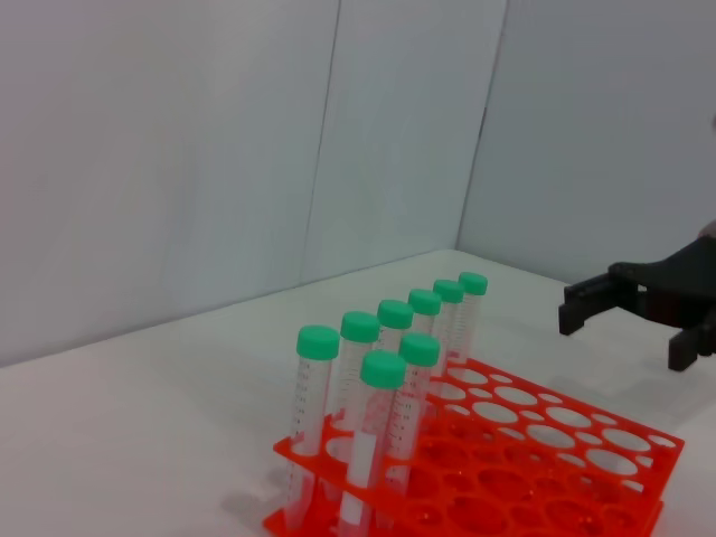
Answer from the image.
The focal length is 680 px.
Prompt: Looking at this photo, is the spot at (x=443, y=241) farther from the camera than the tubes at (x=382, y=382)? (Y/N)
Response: Y

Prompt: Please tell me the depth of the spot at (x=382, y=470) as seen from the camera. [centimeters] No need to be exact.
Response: 34 cm.

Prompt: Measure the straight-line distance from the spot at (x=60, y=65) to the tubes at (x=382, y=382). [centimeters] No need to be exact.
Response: The distance is about 32 cm.

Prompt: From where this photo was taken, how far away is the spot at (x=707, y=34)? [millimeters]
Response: About 828 mm.

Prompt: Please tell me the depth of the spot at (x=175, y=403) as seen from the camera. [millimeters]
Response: 484 mm from the camera.

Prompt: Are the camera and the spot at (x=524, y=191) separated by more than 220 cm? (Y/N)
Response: N

